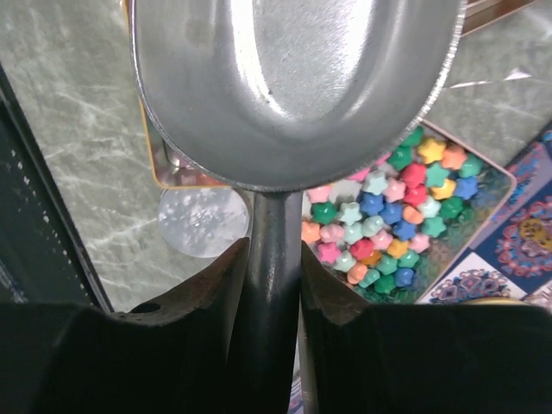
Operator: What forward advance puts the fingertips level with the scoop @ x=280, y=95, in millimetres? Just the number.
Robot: 38
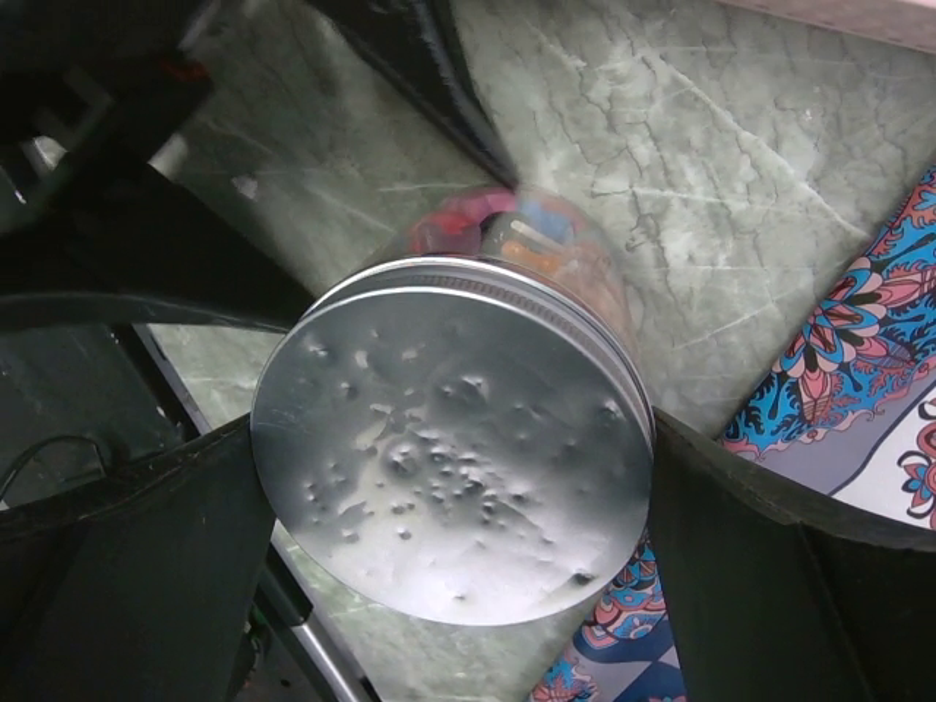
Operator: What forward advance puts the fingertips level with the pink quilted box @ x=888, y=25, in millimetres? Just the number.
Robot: 83
